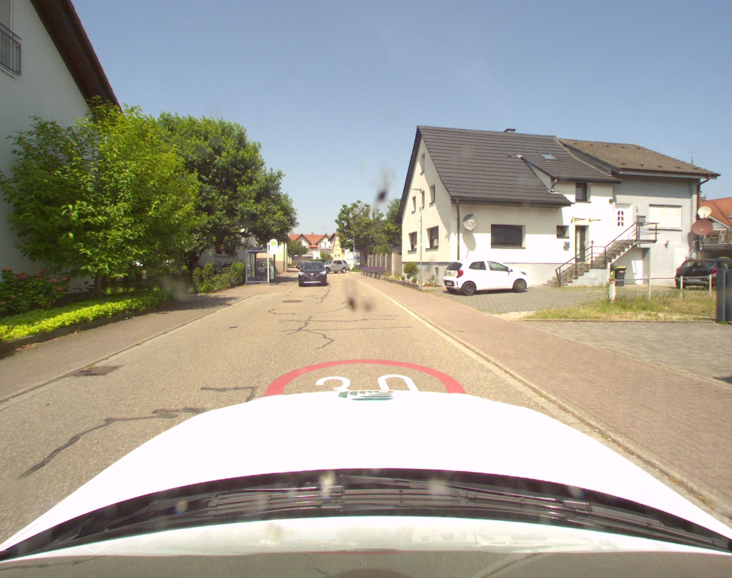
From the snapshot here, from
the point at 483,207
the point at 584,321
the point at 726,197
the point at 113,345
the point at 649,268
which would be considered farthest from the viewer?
the point at 726,197

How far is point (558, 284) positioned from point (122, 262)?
1799cm

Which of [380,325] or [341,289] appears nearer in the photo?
[380,325]

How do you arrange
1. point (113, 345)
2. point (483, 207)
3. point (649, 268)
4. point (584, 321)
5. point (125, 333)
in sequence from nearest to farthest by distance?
point (113, 345), point (125, 333), point (584, 321), point (483, 207), point (649, 268)

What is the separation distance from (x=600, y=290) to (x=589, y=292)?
1072 mm

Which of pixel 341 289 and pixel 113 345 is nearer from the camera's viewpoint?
pixel 113 345

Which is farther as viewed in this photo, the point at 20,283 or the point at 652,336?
the point at 20,283

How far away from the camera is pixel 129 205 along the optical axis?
29.2 ft

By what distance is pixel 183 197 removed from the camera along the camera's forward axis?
1085 cm

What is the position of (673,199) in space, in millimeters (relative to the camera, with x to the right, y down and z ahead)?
(17490, -5041, 19273)

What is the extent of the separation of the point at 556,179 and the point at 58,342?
20362 mm

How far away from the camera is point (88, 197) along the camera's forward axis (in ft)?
28.3

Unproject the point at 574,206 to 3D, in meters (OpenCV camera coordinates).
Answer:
(11.16, -4.38, 18.06)

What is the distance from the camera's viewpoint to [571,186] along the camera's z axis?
17905mm

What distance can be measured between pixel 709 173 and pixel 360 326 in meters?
23.1

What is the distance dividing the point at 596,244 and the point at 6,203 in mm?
23764

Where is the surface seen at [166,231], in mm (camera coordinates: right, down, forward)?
(-5950, -1690, 9952)

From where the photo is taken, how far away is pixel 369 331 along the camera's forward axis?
7497mm

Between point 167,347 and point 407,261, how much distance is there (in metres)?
16.5

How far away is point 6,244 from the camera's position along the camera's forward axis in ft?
27.5

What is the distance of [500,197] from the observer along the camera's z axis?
16.4 metres

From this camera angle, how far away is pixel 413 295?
14528mm

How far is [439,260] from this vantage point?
18.6 metres
